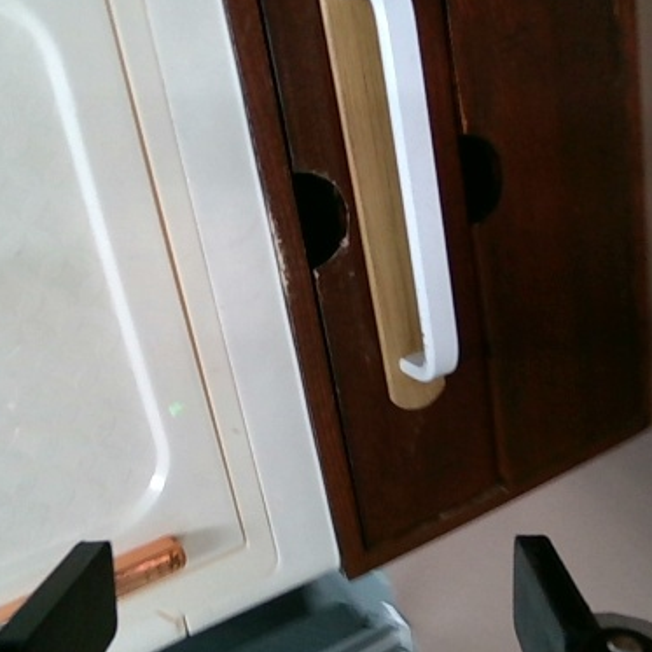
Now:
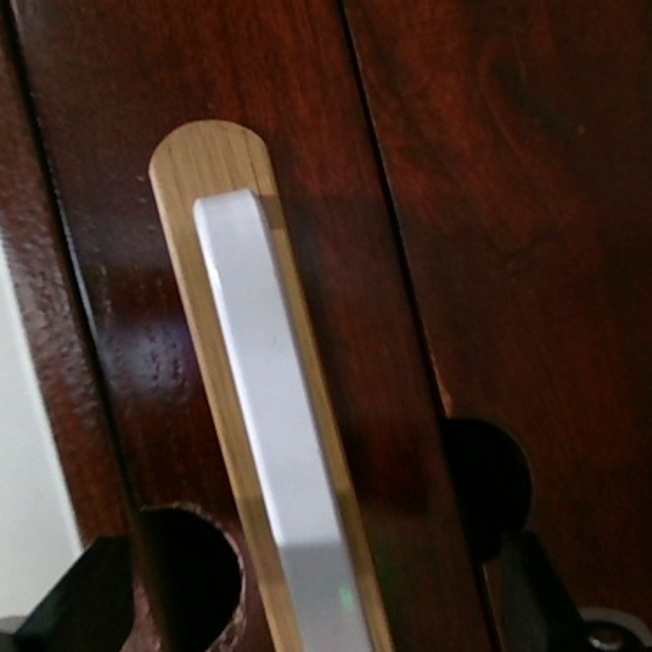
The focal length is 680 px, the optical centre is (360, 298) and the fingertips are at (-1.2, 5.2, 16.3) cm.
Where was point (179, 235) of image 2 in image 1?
out of view
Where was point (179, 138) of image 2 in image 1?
out of view
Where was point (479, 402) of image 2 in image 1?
[481, 127]
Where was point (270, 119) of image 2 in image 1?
out of view
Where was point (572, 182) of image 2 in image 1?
out of view
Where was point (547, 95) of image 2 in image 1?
out of view
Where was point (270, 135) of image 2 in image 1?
out of view
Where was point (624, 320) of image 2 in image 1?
[559, 88]
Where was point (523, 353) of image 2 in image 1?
[506, 100]
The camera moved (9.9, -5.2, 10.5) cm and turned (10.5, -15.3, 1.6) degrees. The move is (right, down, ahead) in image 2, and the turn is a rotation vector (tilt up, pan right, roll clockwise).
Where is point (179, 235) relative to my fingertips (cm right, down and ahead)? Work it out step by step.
Same point in image 1: out of view, so can't triangulate
Depth ≈ 16.1 cm
Right of the camera = (x - centre x) · depth / focal length = (179 - 360) · 16.1 / 680 = -4.3 cm
Down from the camera = (y - centre y) · depth / focal length = (235 - 298) · 16.1 / 680 = -1.5 cm
From the fingertips = (right, down, depth) - fingertips = (-4.3, -1.5, 16.1) - (-1.2, 5.2, 16.3) = (-3.1, -6.7, -0.2) cm
Would the fingertips close on that exact spot? no
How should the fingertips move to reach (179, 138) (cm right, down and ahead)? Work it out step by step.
Same point in image 1: out of view, so can't triangulate
Depth ≈ 16.1 cm
Right of the camera = (x - centre x) · depth / focal length = (179 - 360) · 16.1 / 680 = -4.3 cm
Down from the camera = (y - centre y) · depth / focal length = (138 - 298) · 16.1 / 680 = -3.8 cm
From the fingertips = (right, down, depth) - fingertips = (-4.3, -3.8, 16.1) - (-1.2, 5.2, 16.3) = (-3.1, -9.0, -0.2) cm
Would the fingertips close on that exact spot? no
